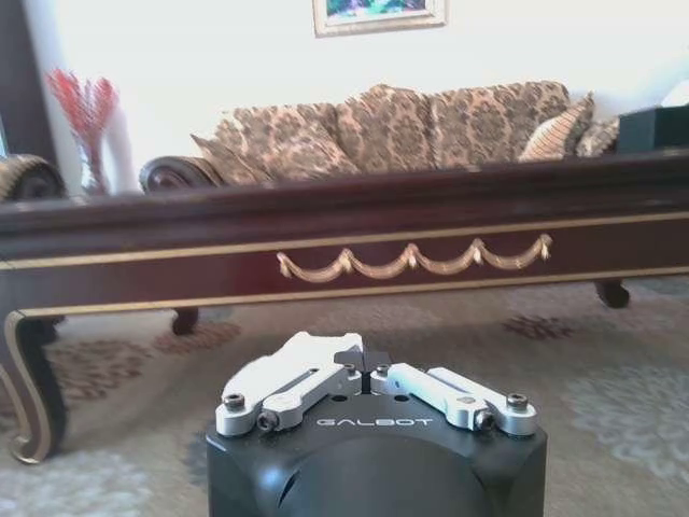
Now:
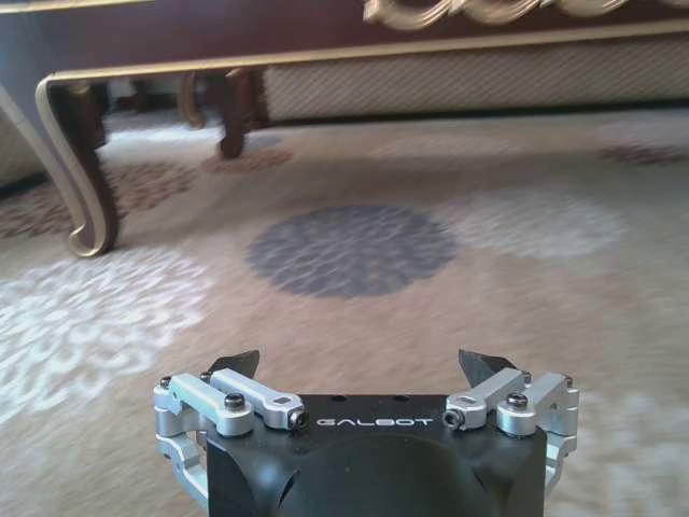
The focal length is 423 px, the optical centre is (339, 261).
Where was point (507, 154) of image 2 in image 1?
[429, 327]
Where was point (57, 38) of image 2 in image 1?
[33, 284]
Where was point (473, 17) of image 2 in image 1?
[364, 273]
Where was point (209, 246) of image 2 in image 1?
[151, 446]
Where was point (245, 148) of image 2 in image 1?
[199, 321]
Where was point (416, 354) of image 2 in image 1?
out of view
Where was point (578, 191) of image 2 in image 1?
[483, 371]
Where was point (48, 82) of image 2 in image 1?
[19, 315]
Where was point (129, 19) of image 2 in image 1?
[96, 272]
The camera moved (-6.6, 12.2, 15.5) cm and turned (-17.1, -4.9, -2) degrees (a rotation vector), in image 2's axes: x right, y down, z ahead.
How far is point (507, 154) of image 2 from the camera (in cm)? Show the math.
Same point in image 1: (429, 327)
Lens distortion: small
Without the rotation = (429, 327) rotated by (17.1, 4.9, 2) degrees = (467, 204)
Disparity in y = 204 − 154 = 50 px
Pixels from centre = 204 − 261 = -57 px
Depth = (focal length × move down − pixels from centre × move ahead) ÷ disparity = (423 × 12.2 − (-57) × 15.5) ÷ 50 = (5160.6 − (-883.5)) ÷ 50 = 6044.1 ÷ 50 = 120.9 cm
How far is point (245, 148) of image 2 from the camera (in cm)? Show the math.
Same point in image 1: (199, 321)
Lens distortion: small
Without the rotation = (199, 321) rotated by (17.1, 4.9, 2) degrees = (238, 190)
Disparity in y = 190 − 148 = 42 px
Pixels from centre = 190 − 261 = -71 px
Depth = (focal length × move down − pixels from centre × move ahead) ÷ disparity = (423 × 12.2 − (-71) × 15.5) ÷ 42 = (5160.6 − (-1100.5)) ÷ 42 = 6261.1 ÷ 42 = 149.1 cm
